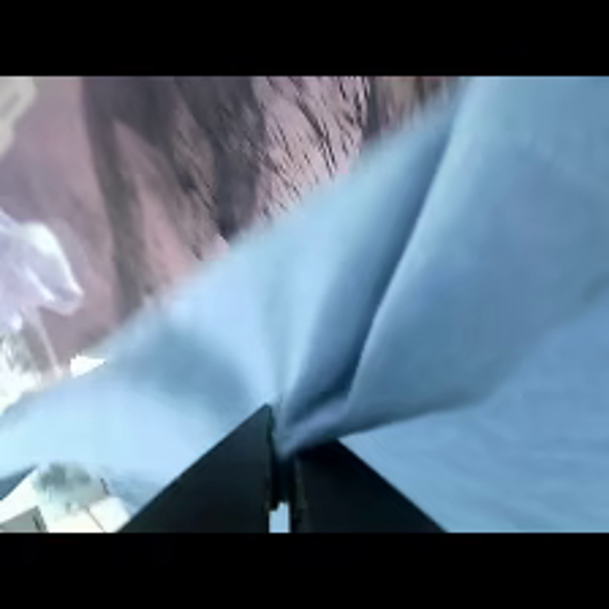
what is distance of the spot at (362, 515) to the camera
Answer in cm. Leave out the unit. 12.8
For this image, determine the depth of the spot at (197, 496). Answer in cm. Leave out the unit. 13.0
Find the distance between the spot at (207, 183) and the spot at (349, 488). Answer in cm. Leave out the unit. 29.7
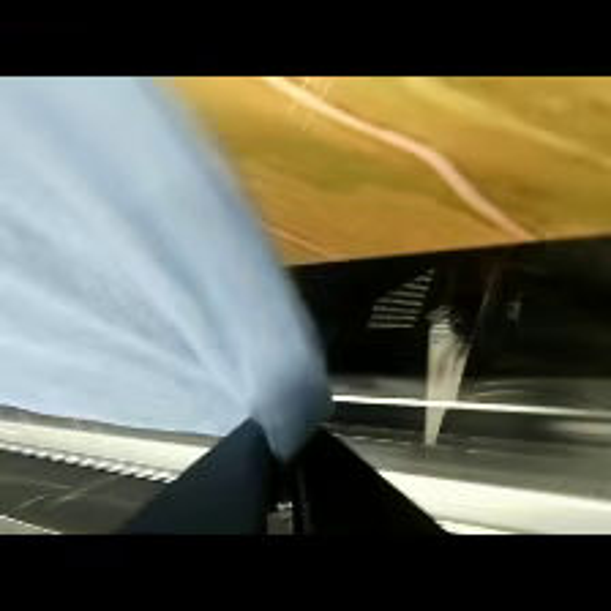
what is distance of the spot at (415, 516) to the camera
Answer in cm. Leave out the unit. 12.7
For this image, determine the depth of the spot at (23, 492). Answer in cm. Leave out the unit. 35.7
Find the distance between the spot at (107, 456) and the spot at (23, 492). Answer in cm. Leave out the unit. 8.4
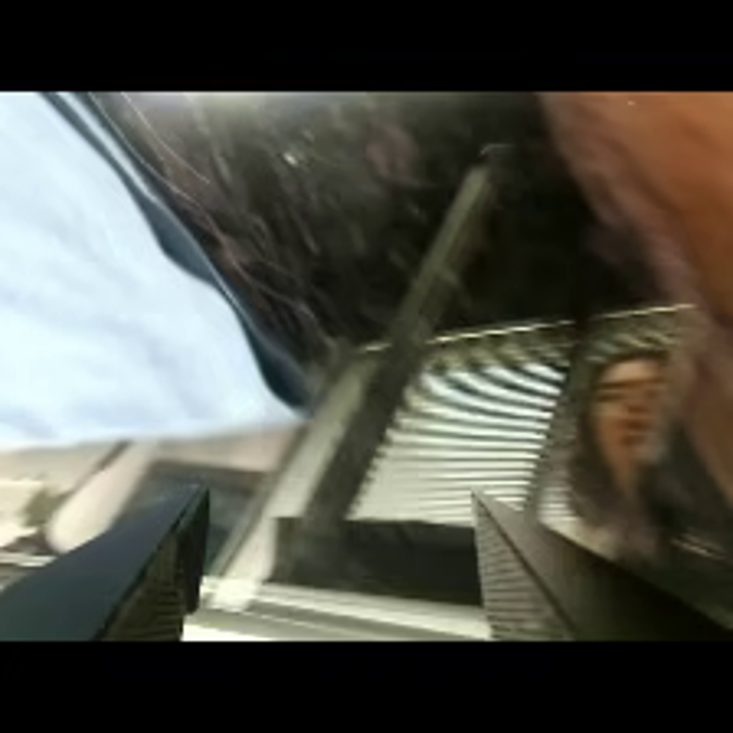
what is distance of the spot at (577, 620) to the camera
Answer in cm. Leave out the unit. 13.1
For this image, determine the depth of the spot at (165, 548). Answer in cm. Leave out the unit. 16.0
Find the distance between the spot at (44, 616) and the spot at (649, 593). Answer in cm. Leave out the unit. 10.6
